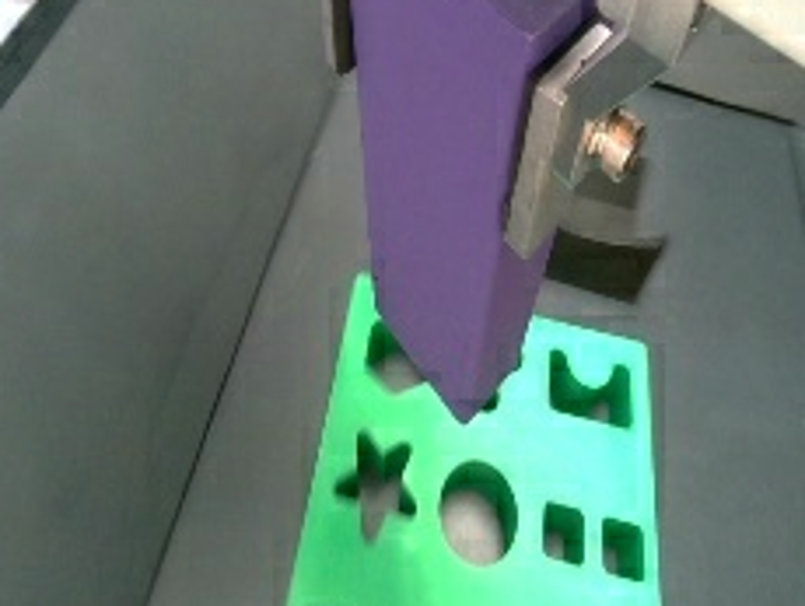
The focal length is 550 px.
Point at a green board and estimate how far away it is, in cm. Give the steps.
Location: (565, 450)
Endpoints: (316, 478), (652, 478)
Size in pixels = 652 - 316 = 336 px
Actual size: about 23.0 cm
Distance from the camera = focal length * actual size / size in pixels = 550 * 23.0 / 336 = 37.6 cm
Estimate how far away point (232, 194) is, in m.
0.472
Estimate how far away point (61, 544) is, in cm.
33.8
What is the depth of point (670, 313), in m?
0.492
